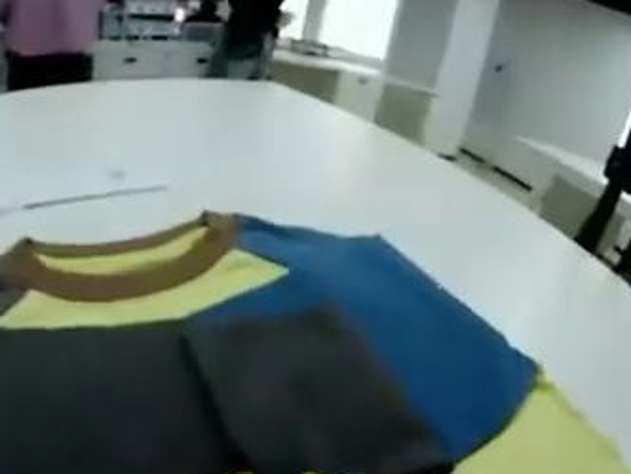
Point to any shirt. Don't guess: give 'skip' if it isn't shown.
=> column 126, row 412
